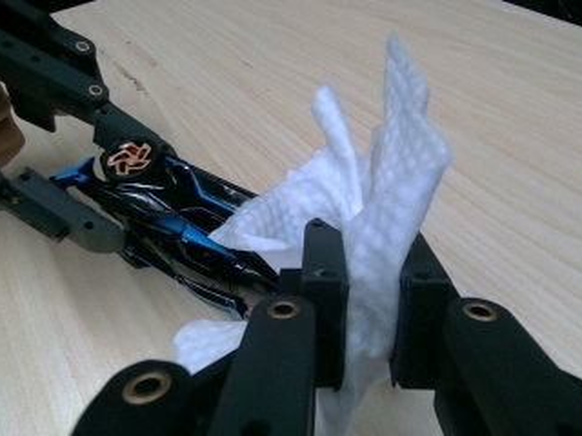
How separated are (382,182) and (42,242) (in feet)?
0.654

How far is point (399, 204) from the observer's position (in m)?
0.086

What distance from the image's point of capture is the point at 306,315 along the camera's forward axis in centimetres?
6.7

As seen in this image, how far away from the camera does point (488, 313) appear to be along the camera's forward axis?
0.218ft

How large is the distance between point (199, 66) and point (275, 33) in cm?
8.0

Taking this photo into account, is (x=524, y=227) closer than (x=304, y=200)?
No

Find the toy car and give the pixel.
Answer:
[171,222]

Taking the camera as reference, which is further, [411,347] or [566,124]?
[566,124]

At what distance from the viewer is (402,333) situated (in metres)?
0.076

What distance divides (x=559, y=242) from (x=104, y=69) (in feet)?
1.148

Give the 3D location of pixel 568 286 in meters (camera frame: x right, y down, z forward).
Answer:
(0.130, 0.032, 0.176)

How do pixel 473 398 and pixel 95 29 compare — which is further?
pixel 95 29

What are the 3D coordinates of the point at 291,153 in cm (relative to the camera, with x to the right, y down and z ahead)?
(0.1, -4.1, 25.0)

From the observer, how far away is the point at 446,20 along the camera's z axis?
35.6cm

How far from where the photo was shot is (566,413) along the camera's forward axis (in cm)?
4.5

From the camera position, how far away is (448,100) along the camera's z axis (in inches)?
10.80

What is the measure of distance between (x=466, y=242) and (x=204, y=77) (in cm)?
23.3

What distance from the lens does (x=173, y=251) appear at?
16.0cm
